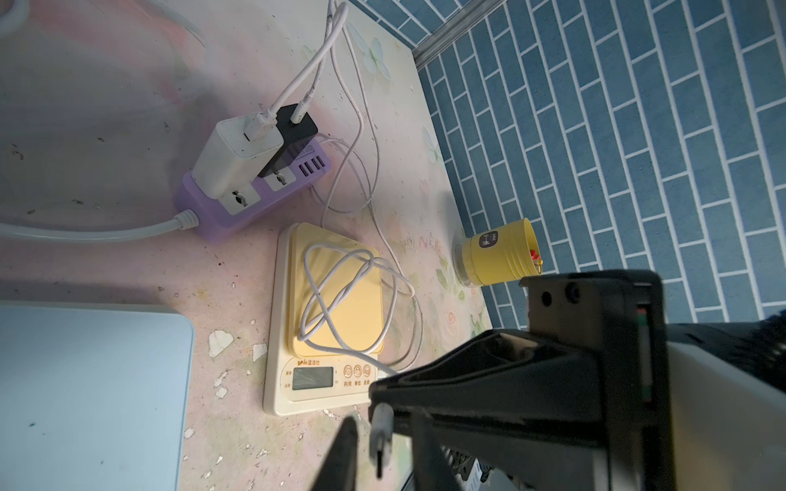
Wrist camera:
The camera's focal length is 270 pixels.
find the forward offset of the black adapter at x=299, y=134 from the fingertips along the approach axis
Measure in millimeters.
188 mm forward.
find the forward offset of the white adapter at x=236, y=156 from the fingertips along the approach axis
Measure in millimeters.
125 mm forward.
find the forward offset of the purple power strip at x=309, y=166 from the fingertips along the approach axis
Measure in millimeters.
246 mm forward.
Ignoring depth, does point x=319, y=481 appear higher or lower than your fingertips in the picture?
In the picture, point x=319, y=481 appears lower than the fingertips.
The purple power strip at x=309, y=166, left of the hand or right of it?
Confirmed: left.
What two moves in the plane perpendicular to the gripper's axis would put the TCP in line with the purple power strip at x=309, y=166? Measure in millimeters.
It's 80 mm left and 41 mm up in the gripper's frame.
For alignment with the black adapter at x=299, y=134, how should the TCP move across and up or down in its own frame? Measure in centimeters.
The in-plane displacement from the gripper axis to the black adapter at x=299, y=134 amounts to 7.1 cm left and 7.4 cm up.
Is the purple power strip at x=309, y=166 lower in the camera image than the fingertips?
No.
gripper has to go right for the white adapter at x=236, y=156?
No
